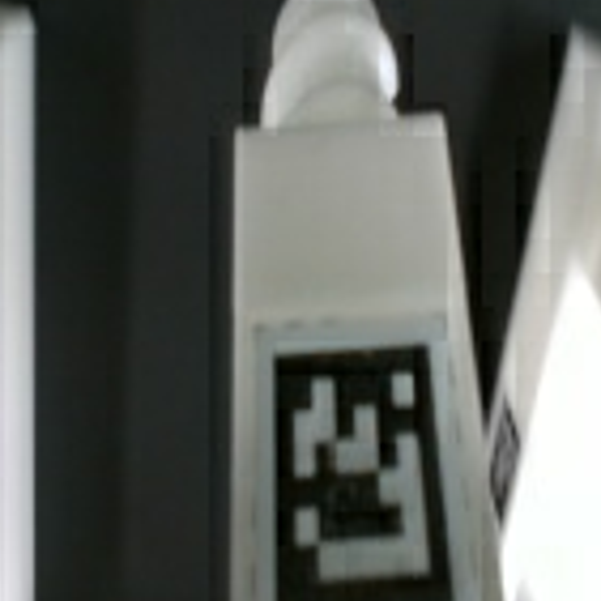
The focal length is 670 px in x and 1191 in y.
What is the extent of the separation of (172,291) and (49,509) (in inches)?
2.65

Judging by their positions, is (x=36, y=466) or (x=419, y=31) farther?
(x=36, y=466)

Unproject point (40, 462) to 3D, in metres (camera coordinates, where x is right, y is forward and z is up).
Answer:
(-0.093, 0.243, -0.033)

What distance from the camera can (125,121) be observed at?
8.61 inches

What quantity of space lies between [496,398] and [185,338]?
0.358 feet

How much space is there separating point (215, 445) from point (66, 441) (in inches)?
2.08

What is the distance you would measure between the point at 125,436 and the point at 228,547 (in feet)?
0.143

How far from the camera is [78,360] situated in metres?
0.235

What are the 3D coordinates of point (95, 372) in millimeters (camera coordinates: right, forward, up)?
(-71, 235, -14)

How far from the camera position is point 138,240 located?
0.226m

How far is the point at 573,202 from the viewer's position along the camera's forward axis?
0.215 m

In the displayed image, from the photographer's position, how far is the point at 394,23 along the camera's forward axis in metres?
0.211

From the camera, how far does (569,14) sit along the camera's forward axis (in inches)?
8.22

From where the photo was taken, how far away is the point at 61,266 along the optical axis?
228 millimetres

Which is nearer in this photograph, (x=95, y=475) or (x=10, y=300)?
(x=10, y=300)

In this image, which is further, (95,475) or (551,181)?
(95,475)

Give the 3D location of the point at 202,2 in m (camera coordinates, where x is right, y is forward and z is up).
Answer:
(-0.030, 0.211, 0.052)

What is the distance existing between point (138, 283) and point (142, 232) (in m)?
0.010

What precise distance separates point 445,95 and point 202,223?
8.2 centimetres

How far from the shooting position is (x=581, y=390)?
9.00 inches

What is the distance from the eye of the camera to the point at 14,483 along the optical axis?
0.232 metres
